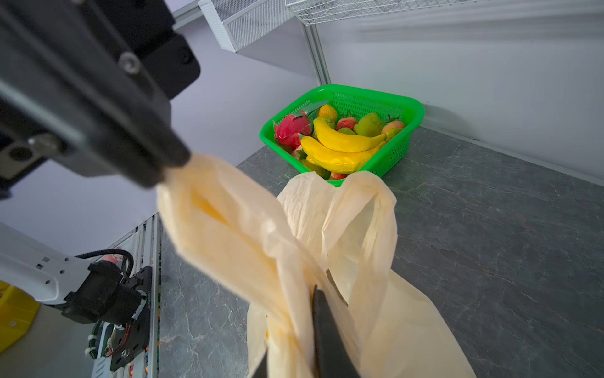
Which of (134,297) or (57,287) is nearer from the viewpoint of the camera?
(57,287)

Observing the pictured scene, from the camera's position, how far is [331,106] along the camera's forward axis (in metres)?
0.639

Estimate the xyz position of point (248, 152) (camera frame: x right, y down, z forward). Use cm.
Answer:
(-20.6, -10.0, 76.4)

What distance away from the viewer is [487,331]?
0.250 m

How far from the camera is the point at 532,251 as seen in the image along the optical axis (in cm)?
28.4

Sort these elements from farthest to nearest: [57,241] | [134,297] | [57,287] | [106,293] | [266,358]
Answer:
1. [57,241]
2. [134,297]
3. [106,293]
4. [57,287]
5. [266,358]

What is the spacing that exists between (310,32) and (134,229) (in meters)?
0.839

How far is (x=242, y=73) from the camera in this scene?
654 millimetres

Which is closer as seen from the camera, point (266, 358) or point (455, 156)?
point (266, 358)

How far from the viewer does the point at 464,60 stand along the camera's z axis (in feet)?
1.282

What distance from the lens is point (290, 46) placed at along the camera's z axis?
696 millimetres

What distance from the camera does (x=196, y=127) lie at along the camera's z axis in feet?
2.120

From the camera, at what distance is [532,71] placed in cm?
32.2

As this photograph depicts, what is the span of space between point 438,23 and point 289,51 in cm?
44.9

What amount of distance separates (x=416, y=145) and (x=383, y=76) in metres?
0.210

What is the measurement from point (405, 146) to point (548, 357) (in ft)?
1.068

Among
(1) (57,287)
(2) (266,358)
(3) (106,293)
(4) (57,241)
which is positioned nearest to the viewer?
(2) (266,358)

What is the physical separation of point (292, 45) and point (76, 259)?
727mm

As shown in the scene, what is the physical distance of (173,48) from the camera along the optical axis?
0.105 meters

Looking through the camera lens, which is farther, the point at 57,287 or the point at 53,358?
the point at 53,358

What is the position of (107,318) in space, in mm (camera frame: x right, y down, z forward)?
(-376, 244, 402)

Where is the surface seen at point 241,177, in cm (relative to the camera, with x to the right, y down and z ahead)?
(-2.3, -0.2, 7.7)

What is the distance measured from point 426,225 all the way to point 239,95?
2.020ft
